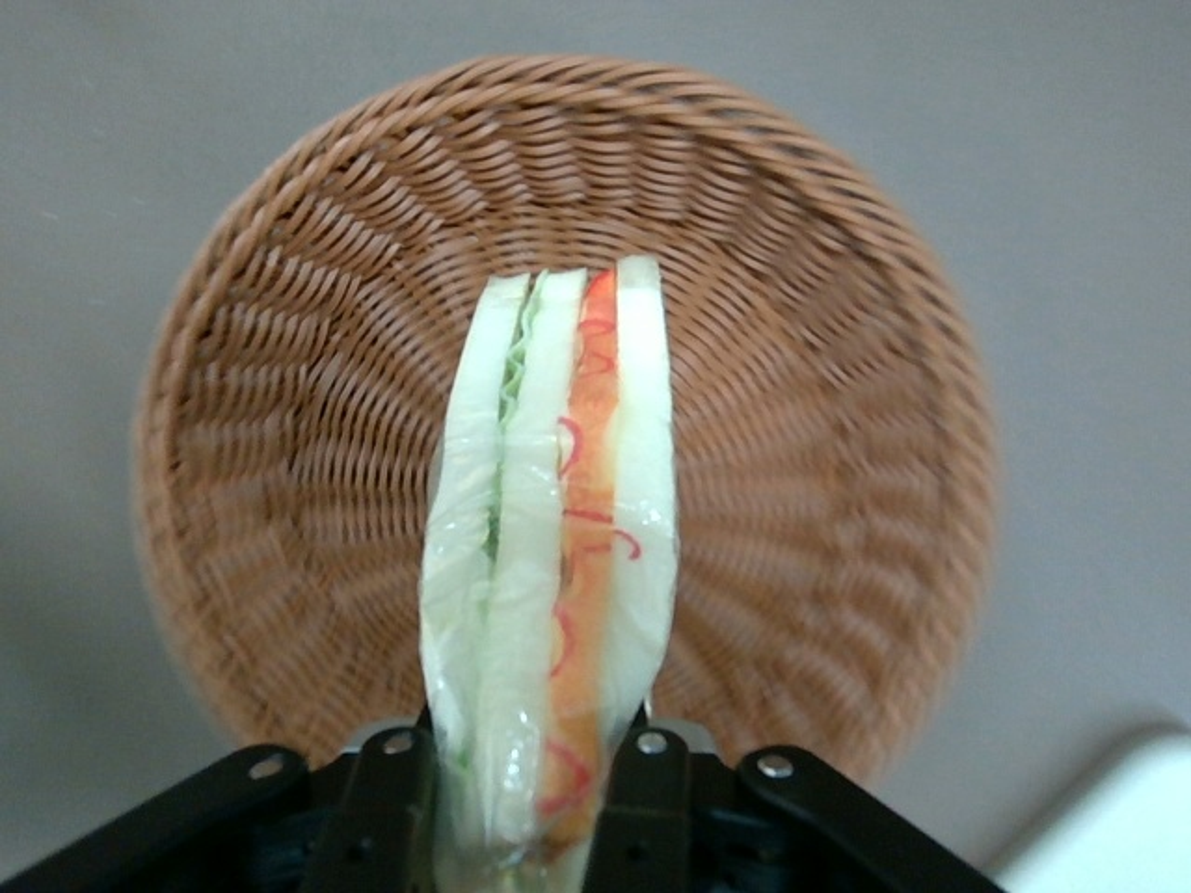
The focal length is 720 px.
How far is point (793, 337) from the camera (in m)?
0.276
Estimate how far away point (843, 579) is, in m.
0.281
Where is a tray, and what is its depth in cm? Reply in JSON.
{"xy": [1117, 834], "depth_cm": 32.0}
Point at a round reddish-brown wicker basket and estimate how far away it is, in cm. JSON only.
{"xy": [802, 373], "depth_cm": 27.7}
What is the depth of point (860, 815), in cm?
9.7
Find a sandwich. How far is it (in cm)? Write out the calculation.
Pixel: (551, 540)
Endpoints: (421, 573), (676, 573)
Size in the image = 676 - 421 = 255 px
True size ≈ 4.9 cm
Depth = focal length · true size / size in the image = 720 · 4.9 / 255 = 13.8 cm
